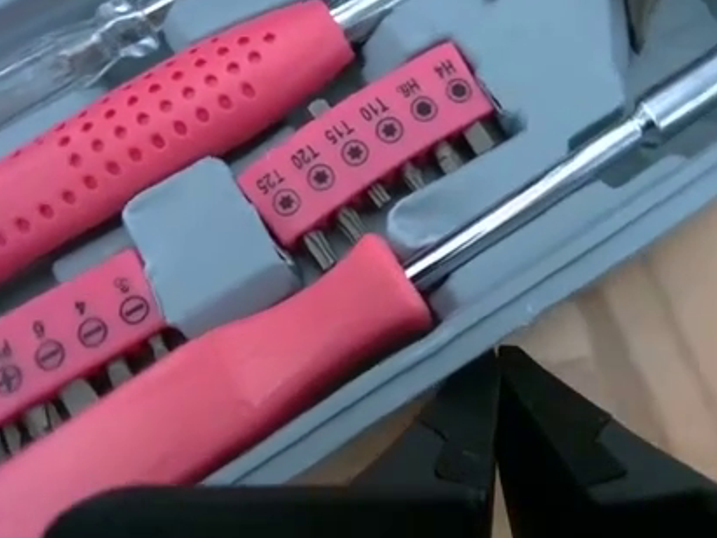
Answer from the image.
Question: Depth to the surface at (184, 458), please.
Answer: Approx. 0.095 meters

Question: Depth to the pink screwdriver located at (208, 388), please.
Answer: Approx. 0.096 meters

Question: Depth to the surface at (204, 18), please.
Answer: Approx. 0.121 meters

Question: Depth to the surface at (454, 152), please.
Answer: Approx. 0.107 meters

